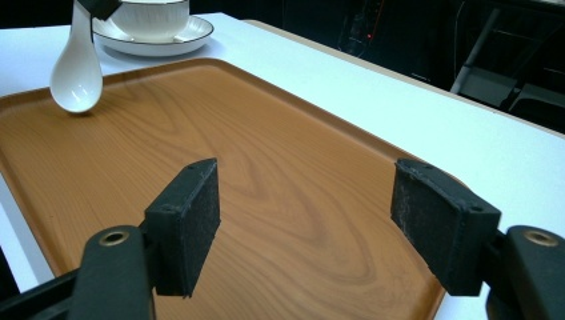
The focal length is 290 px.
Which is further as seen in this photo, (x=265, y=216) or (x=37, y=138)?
(x=37, y=138)

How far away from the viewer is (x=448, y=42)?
154.3 centimetres

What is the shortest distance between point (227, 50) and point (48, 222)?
1.233 ft

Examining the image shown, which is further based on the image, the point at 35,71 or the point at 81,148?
the point at 35,71

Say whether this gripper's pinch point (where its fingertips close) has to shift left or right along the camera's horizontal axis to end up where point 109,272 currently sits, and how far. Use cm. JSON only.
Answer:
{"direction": "left", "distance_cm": 4.2}

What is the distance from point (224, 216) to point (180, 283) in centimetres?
13.3

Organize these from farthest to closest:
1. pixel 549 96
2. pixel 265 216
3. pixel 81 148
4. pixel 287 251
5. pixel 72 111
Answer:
1. pixel 549 96
2. pixel 72 111
3. pixel 81 148
4. pixel 265 216
5. pixel 287 251

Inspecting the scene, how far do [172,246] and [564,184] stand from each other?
376 millimetres

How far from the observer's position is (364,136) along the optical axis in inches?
11.68

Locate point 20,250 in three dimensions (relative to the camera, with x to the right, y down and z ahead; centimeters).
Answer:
(-15.1, 5.2, 16.7)

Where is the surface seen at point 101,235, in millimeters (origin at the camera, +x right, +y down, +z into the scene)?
(-41, 17, 65)

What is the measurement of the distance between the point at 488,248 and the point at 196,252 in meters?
0.072

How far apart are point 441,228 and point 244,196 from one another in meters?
0.160

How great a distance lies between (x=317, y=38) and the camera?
1.769m

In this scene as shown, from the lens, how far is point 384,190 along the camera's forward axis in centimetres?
24.6

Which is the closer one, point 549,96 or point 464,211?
point 464,211

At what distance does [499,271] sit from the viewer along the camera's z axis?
65 mm

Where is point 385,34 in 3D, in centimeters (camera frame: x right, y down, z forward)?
(63.6, -77.1, 176.8)

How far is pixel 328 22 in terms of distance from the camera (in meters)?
1.723

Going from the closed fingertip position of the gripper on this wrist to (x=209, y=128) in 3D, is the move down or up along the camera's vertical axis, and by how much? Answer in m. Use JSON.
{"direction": "up", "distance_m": 0.037}

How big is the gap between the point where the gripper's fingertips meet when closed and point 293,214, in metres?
0.105

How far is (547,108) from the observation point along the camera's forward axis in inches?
39.06

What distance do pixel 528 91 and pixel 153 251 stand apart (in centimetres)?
176.8

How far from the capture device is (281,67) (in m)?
0.448

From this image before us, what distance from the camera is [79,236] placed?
0.178 meters

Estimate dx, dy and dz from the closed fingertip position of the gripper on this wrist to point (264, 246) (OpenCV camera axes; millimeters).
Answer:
(-20, 49, 75)

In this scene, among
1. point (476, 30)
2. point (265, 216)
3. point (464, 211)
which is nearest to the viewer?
point (464, 211)
